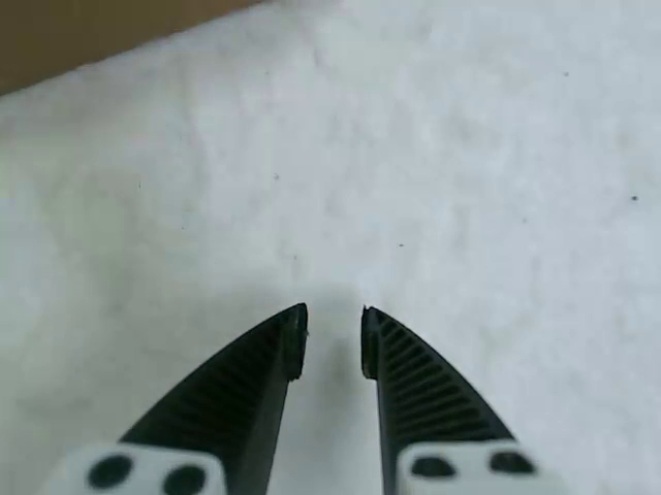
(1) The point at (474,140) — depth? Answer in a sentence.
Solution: Judging by eye, the point at (474,140) is 14.1 cm from the camera.
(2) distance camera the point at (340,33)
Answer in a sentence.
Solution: The z-distance from the camera to the point at (340,33) is 15.0 cm.
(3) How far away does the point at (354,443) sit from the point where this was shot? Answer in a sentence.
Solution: From the lens, the point at (354,443) is about 13.3 cm away.
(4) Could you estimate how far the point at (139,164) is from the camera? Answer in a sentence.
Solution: From the lens, the point at (139,164) is about 15.1 cm away.
